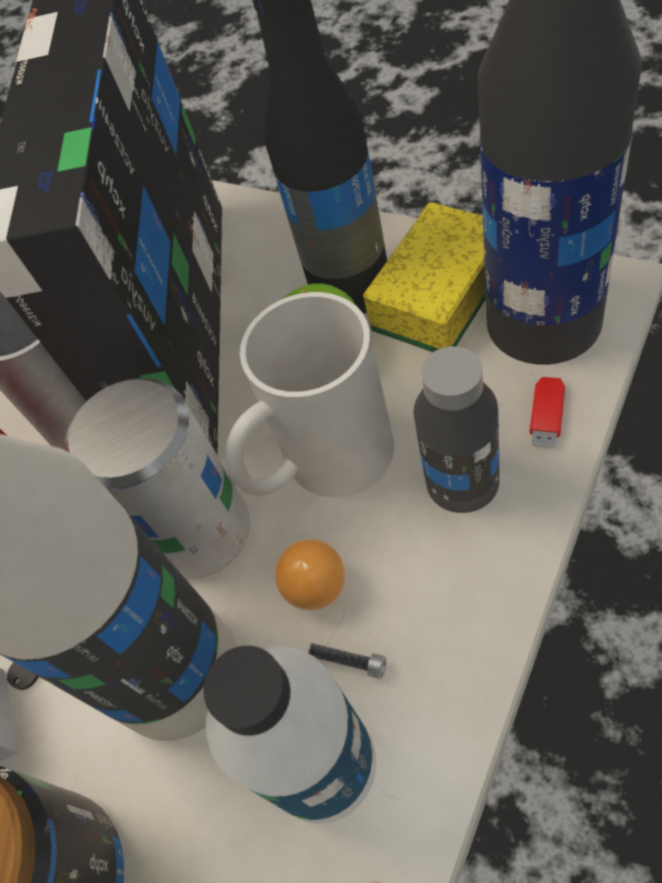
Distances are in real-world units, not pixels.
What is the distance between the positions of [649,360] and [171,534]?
3.417 feet

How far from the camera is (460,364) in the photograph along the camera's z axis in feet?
1.293

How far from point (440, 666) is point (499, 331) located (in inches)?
8.55

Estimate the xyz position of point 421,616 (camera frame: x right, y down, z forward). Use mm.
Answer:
(50, 98, 446)

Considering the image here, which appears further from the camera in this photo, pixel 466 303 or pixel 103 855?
pixel 466 303

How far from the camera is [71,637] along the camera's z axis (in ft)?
1.001

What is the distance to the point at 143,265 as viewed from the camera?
437 mm

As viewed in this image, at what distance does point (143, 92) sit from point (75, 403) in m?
0.195

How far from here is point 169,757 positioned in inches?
16.95

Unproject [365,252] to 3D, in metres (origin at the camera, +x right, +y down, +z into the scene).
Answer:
(0.022, -0.125, 0.527)

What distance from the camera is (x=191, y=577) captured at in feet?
1.570

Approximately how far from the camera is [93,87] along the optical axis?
412 mm

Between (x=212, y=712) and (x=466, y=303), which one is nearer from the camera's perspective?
(x=212, y=712)

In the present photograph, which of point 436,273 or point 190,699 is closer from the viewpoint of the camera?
point 190,699

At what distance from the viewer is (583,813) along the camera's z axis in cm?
95.2

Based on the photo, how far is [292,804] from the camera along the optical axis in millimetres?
346

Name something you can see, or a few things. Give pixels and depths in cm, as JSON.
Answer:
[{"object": "bolt", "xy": [351, 659], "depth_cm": 43.0}, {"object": "sponge", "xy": [431, 280], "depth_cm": 52.6}]

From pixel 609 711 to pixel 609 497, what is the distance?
30.5 cm
